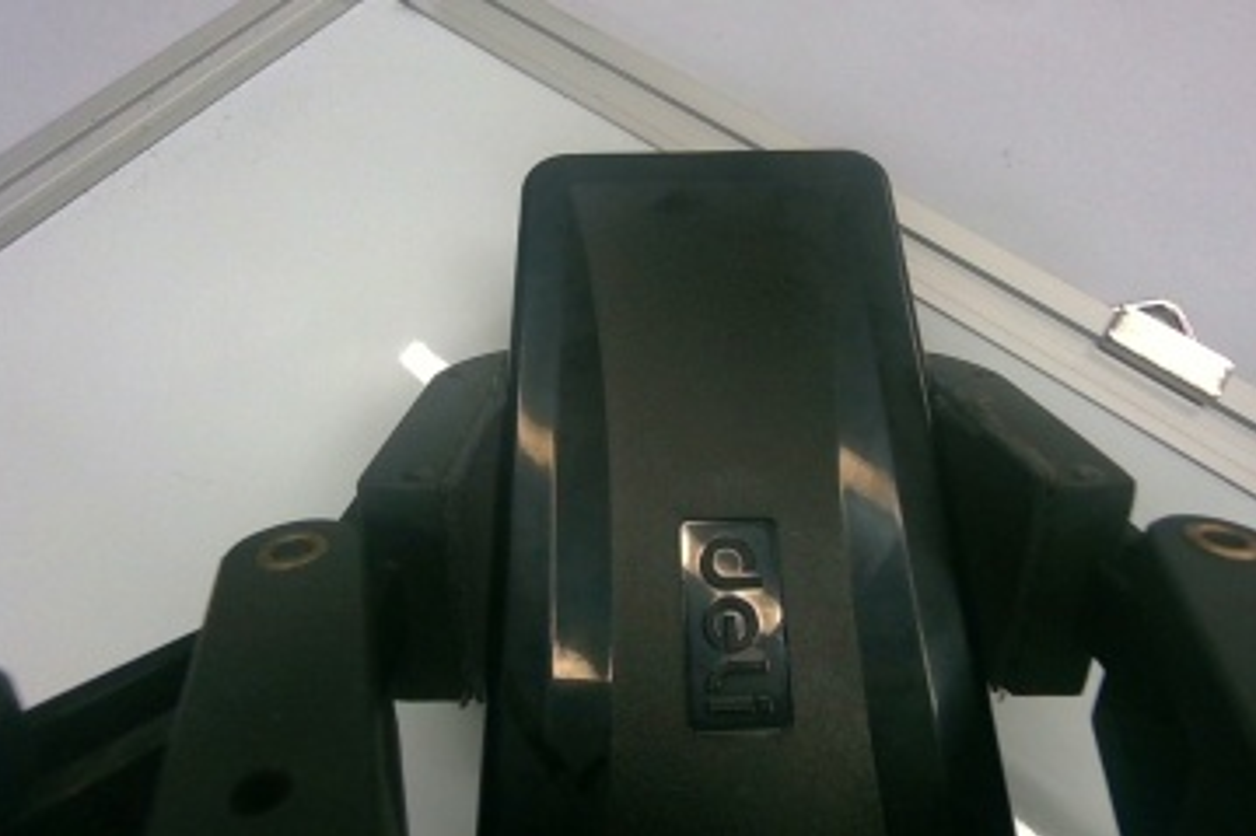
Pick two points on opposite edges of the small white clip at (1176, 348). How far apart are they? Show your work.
Real size ≈ 1.9 cm
Endpoints: (1112, 312), (1225, 376)
Size in the image = √((1225 - 1112)² + (376 - 312)²) = 130 px
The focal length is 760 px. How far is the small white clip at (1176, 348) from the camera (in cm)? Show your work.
Distance from the camera = focal length · real size / size in the image = 760 · 1.9 / 130 = 11.1 cm
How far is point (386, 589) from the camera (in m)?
0.070
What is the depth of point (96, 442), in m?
0.116
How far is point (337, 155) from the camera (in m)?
0.141
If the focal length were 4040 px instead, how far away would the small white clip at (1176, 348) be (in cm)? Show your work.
Distance from the camera = focal length · real size / size in the image = 4040 · 1.9 / 130 = 59.0 cm
